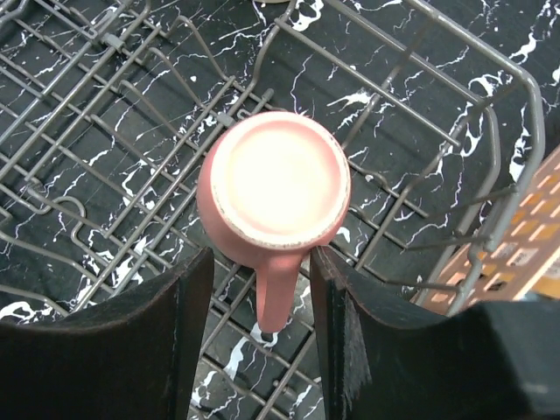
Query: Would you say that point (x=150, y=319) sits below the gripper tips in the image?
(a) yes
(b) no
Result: a
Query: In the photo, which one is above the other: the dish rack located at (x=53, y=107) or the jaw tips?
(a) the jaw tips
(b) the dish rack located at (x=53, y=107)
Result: b
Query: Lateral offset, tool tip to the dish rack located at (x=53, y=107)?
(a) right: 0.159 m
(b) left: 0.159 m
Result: b
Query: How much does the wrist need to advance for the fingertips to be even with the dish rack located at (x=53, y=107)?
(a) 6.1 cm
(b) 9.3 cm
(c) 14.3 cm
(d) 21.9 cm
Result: c
